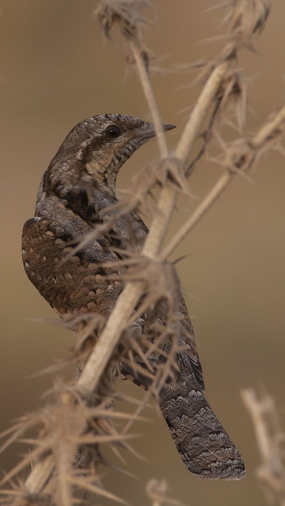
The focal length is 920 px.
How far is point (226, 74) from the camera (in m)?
0.371
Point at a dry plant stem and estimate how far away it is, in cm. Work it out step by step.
Pixel: (153, 232)
Edge pixels: (88, 389), (227, 60)
Apparent size = sqrt((227 - 88)^2 + (389 - 60)^2) = 357 px
Actual size: about 14.2 cm
Depth = focal length * actual size / apparent size = 920 * 14.2 / 357 = 36.6 cm
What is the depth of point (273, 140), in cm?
35.9
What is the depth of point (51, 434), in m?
0.361
